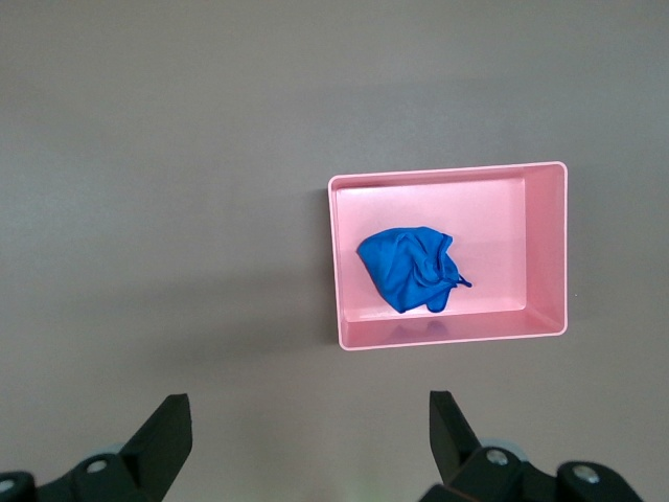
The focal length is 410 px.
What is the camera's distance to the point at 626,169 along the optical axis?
2.077 ft

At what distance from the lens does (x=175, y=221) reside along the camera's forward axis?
2.104ft

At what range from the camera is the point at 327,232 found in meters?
0.644

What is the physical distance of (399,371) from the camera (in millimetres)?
677

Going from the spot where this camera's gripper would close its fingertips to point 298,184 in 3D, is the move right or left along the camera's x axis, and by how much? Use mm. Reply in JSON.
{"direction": "left", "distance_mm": 50}

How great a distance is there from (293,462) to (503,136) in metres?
0.644

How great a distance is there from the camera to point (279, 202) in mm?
638

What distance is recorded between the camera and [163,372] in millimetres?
675

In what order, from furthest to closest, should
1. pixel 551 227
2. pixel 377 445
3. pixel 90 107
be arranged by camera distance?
pixel 377 445, pixel 90 107, pixel 551 227

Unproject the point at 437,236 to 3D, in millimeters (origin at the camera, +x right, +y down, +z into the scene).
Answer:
(154, -24, 623)

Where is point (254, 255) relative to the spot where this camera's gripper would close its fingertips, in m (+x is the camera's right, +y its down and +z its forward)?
(-0.121, -0.055, 0.485)

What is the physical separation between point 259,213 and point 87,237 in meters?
0.281

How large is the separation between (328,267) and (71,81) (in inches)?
19.17

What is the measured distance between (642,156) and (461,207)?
0.967 feet

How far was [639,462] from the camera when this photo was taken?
70.1cm

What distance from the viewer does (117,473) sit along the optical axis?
10.2 cm

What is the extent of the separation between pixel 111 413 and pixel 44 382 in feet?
0.402

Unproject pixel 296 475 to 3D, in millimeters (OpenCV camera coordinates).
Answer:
(-71, 389, 701)

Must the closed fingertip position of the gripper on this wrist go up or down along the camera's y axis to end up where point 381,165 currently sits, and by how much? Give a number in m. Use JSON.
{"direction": "up", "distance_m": 0.195}

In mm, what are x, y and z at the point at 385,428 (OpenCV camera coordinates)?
(82, 301, 690)

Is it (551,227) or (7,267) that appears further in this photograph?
(7,267)

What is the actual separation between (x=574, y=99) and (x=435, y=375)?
0.490 meters

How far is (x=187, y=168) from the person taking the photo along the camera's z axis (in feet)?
2.068

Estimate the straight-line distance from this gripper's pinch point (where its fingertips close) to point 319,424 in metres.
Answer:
0.575

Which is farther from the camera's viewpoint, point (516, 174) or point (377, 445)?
point (377, 445)

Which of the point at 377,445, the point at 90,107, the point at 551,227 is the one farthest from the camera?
the point at 377,445
